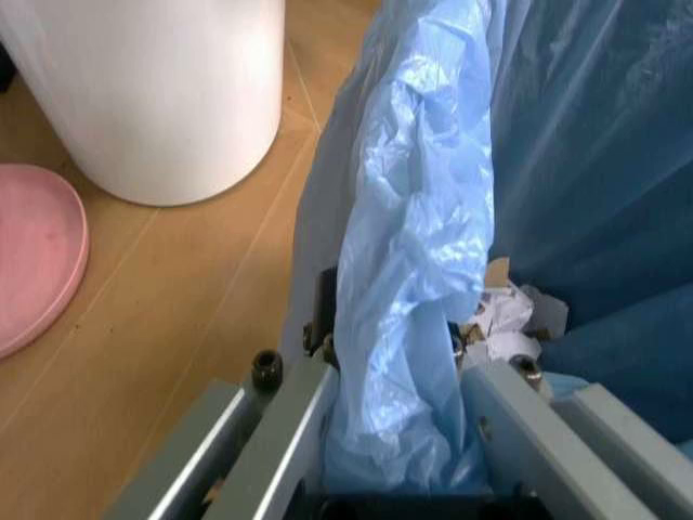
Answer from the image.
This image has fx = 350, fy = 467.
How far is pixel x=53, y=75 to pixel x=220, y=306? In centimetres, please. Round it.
27

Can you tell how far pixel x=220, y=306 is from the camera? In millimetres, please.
481

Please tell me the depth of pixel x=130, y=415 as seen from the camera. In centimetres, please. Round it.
41

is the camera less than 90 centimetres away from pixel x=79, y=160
yes

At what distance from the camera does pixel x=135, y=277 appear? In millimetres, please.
476

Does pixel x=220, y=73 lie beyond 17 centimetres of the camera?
yes

